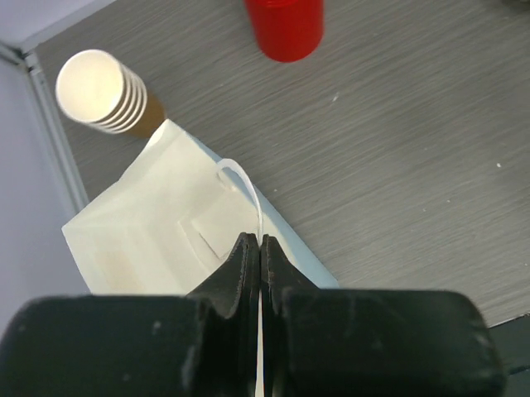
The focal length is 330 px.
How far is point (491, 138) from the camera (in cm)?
44.0
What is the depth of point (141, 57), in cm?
53.6
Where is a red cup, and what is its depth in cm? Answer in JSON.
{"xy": [287, 25], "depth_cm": 40.4}
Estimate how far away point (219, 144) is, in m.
0.504
